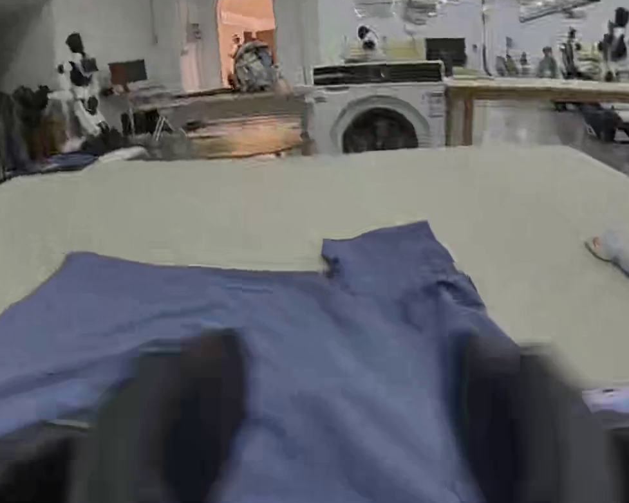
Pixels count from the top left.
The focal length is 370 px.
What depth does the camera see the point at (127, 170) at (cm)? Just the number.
113.2

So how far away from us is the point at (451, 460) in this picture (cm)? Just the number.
24.0

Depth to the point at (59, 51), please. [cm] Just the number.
387.0

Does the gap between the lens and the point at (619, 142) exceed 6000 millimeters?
No.

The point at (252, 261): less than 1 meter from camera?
Yes.

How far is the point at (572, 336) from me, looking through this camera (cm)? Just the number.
33.1

